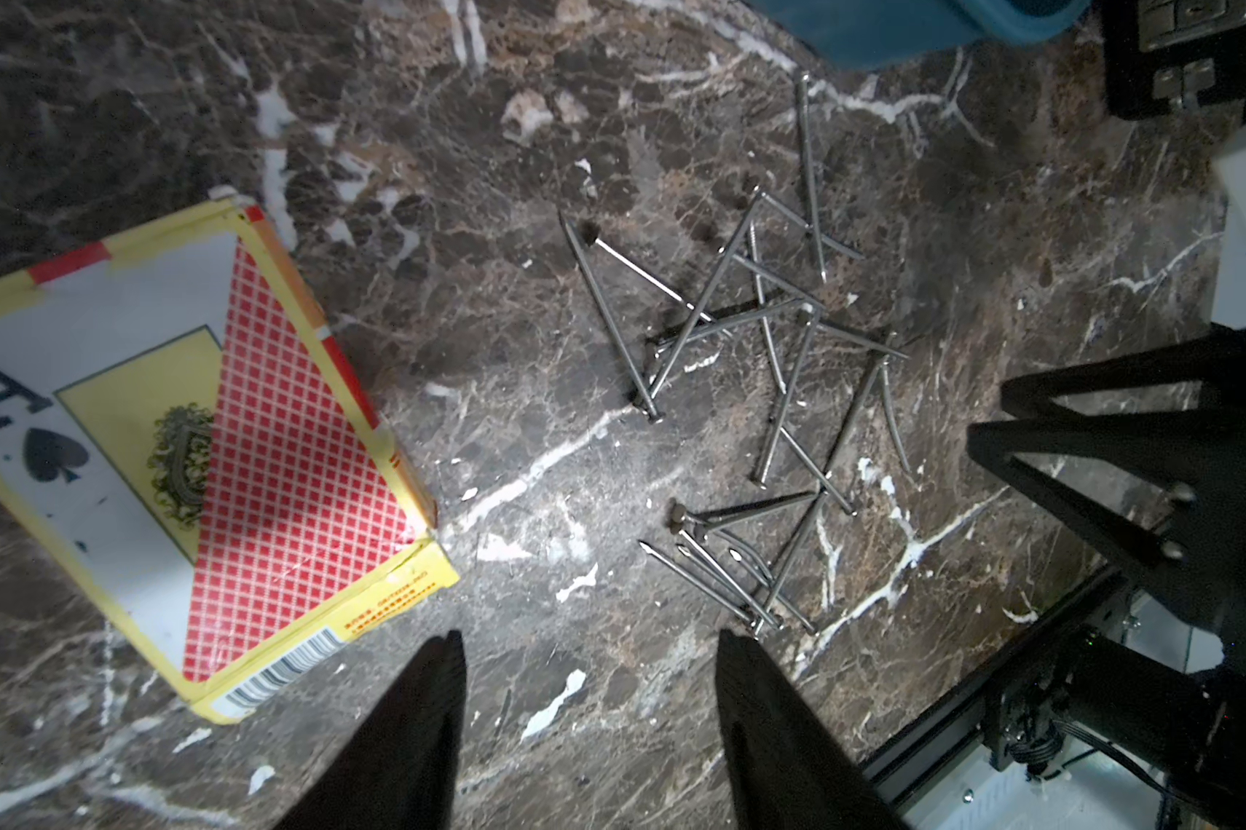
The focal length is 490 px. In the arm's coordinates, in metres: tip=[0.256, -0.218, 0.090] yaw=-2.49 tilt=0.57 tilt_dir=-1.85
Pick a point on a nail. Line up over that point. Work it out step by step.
Nail: at (574, 239)
Going straight down, the gripper lands at: (488, 513)
Gap right in the image ≈ 0.029 m
Gap up in the image ≈ 0.083 m
Image right, in the arm's axes = (cos(yaw), sin(yaw)) = (cos(-2.49), sin(-2.49)) = (-0.795, -0.606)
Image up, in the arm's axes = (-sin(yaw), cos(yaw)) = (0.606, -0.795)
Move = gap right · image right + gap up · image up = 0.029 · (-0.795, -0.606) + 0.083 · (0.606, -0.795) = (0.027, -0.084) m
New position = tip + move = (0.256, -0.218) + (0.027, -0.084) = (0.283, -0.302) m
Distance to move = √(0.027² + (-0.084)²) = 0.088 m
Already lined up (within 0.02 m)? 0.088 ≥ 0.02, so no
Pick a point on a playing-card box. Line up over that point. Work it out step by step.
Playing-card box: at (137, 385)
Going straight down, the gripper lands at: (488, 513)
Gap right in the image ≈ -0.078 m
Gap up in the image ≈ 0.047 m
Image right, in the arm's axes = (cos(yaw), sin(yaw)) = (cos(-2.49), sin(-2.49)) = (-0.795, -0.606)
Image up, in the arm's axes = (-sin(yaw), cos(yaw)) = (0.606, -0.795)
Move = gap right · image right + gap up · image up = -0.078 · (-0.795, -0.606) + 0.047 · (0.606, -0.795) = (0.090, 0.010) m
New position = tip + move = (0.256, -0.218) + (0.090, 0.010) = (0.346, -0.208) m
Distance to move = √(0.090² + 0.010²) = 0.091 m
Already lined up (within 0.02 m)? 0.091 ≥ 0.02, so no
